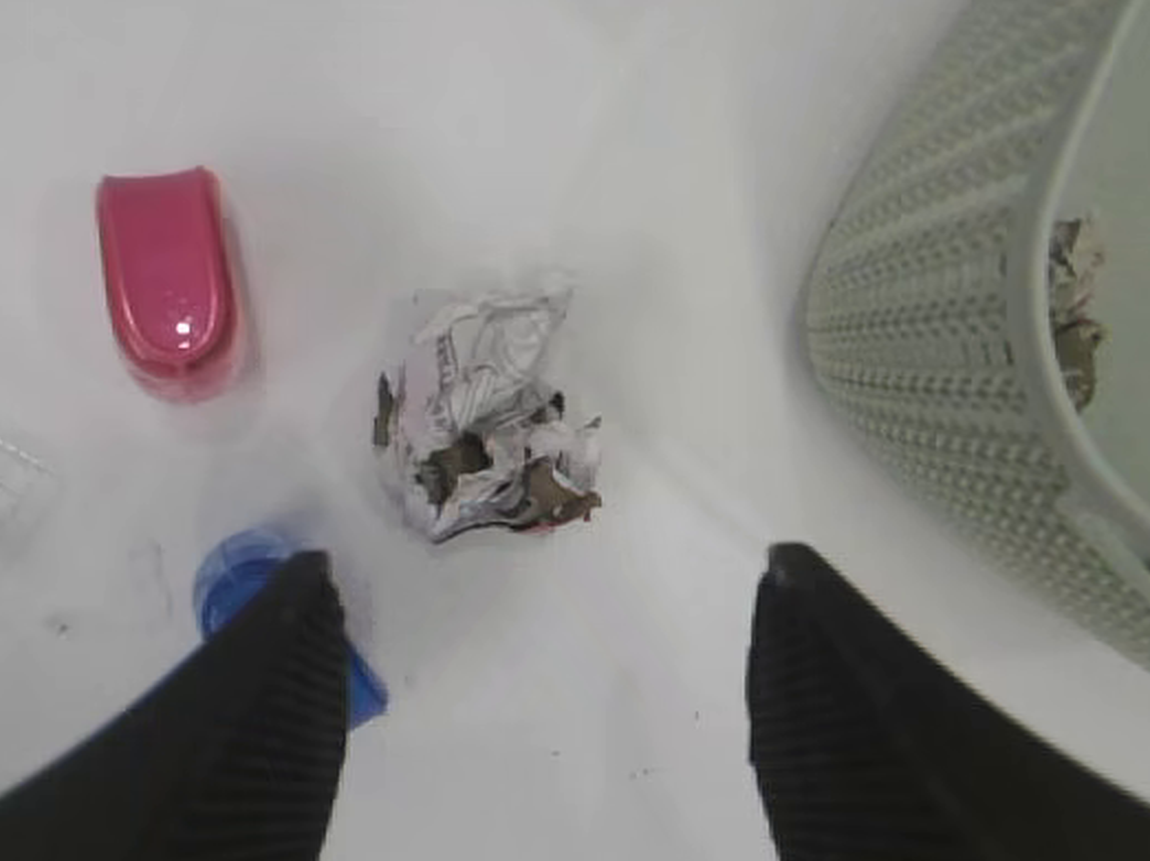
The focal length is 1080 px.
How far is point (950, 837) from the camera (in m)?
0.067
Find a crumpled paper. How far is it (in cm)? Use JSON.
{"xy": [487, 415], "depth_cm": 18.9}
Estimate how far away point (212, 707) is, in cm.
8.5
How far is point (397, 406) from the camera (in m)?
0.200
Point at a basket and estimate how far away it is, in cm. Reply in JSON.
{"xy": [944, 265], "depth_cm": 16.3}
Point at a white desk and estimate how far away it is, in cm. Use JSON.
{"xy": [109, 18], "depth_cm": 20.3}
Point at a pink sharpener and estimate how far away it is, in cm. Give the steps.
Position in the image: (170, 278)
Edges: (158, 175), (191, 402)
Apparent size = √((191 − 158)² + (402 − 175)²) = 229 px
True size ≈ 3.7 cm
Depth = focal length × true size / apparent size = 1080 × 3.7 / 229 = 17.4 cm
